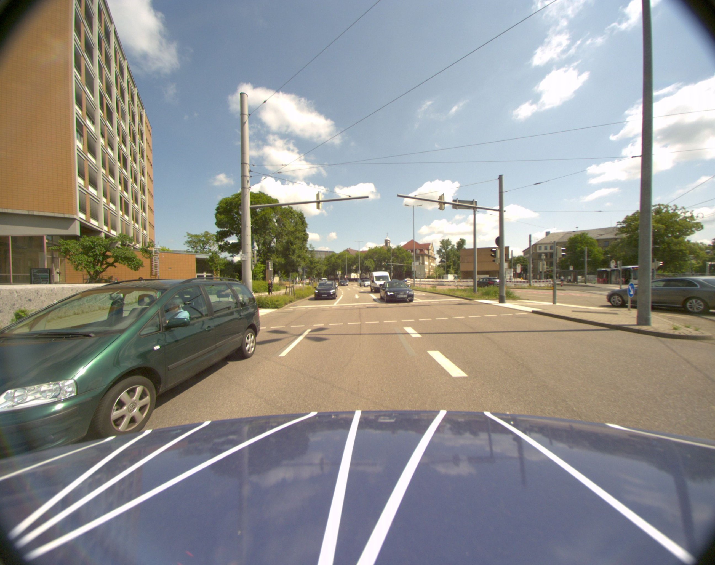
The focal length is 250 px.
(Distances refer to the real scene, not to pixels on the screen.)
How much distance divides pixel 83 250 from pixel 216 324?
30018 mm

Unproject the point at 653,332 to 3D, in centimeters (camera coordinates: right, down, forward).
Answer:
(767, 123, 655)

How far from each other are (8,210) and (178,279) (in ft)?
45.1

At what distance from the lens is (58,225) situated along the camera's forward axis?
2338 cm

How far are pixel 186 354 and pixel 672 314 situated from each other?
1717cm

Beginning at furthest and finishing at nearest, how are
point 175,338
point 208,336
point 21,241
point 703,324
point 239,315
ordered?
1. point 21,241
2. point 703,324
3. point 239,315
4. point 208,336
5. point 175,338

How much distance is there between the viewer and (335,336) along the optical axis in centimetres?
786

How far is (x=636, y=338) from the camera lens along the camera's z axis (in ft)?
21.1

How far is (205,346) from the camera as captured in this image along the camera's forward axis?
387 cm

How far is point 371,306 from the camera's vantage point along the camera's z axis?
54.8 feet

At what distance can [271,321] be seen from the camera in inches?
449

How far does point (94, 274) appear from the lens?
24441mm

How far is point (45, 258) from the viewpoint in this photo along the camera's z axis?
83.2ft

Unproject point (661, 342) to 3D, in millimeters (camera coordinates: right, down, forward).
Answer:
(7158, 1342, 5938)

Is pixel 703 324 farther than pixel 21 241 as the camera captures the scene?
No

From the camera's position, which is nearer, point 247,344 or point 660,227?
point 247,344

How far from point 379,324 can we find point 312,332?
266 cm

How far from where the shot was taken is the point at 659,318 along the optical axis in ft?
30.9

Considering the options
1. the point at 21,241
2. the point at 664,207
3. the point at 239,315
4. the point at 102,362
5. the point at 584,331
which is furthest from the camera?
the point at 664,207

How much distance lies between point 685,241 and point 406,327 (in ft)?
311

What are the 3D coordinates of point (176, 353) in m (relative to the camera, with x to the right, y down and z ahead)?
(-2.42, 0.90, 3.32)

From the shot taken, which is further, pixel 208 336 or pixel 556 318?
pixel 556 318

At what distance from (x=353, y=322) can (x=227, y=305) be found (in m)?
6.00
